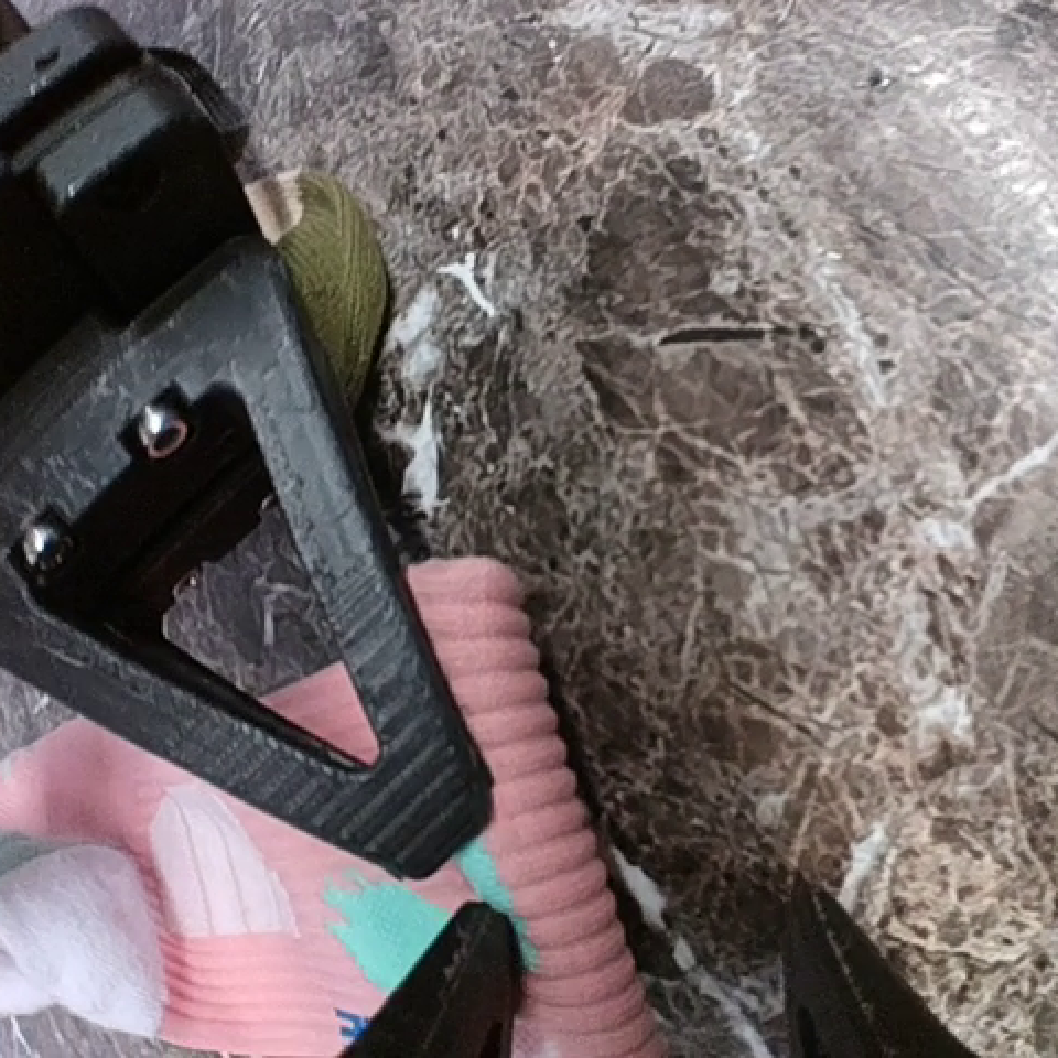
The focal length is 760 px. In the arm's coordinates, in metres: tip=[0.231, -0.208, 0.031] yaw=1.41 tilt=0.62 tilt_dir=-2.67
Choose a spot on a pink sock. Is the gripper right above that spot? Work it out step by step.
Pink sock: pixel (261, 942)
Where the gripper would land: (703, 878)
Offset right in the image ≈ -0.095 m
Offset up in the image ≈ -0.032 m
Image right, in the arm's axes = (cos(yaw), sin(yaw)) = (cos(1.41), sin(1.41)) = (0.160, 0.987)
Image up, in the arm's axes = (-sin(yaw), cos(yaw)) = (-0.987, 0.160)
Move = offset right × image right + offset up × image up = -0.095 × (0.160, 0.987) + (-0.032) × (-0.987, 0.160) = (0.016, -0.099) m
Goal = tip + move = (0.231, -0.208) + (0.016, -0.099) = (0.247, -0.307) m
Distance to move = √(0.016² + (-0.099)²) = 0.100 m
Lined up (within 0.02 m)? 0.100 ≥ 0.02, so no
